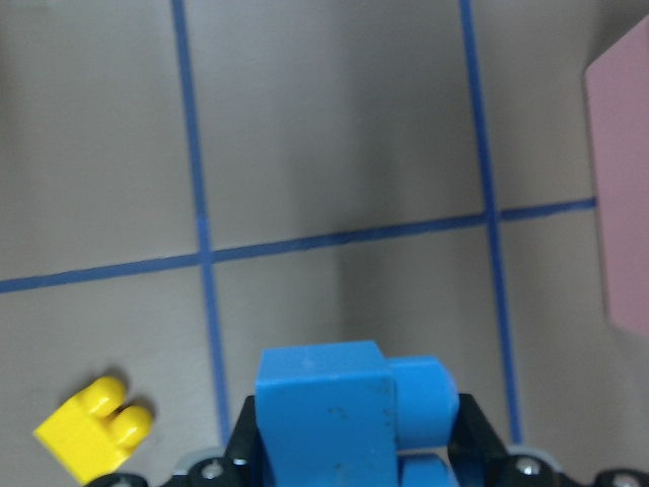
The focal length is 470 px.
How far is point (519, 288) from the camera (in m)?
0.393
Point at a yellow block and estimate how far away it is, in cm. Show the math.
Location: (91, 436)
Edge pixels: (69, 400), (125, 458)
Size in pixels = sqrt((125 - 69)^2 + (458 - 400)^2) = 81 px
Physical size ≈ 6.0 cm
Depth = focal length * physical size / size in pixels = 470 * 6.0 / 81 = 34.8 cm
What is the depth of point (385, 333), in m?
0.388
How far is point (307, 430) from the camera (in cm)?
12.9
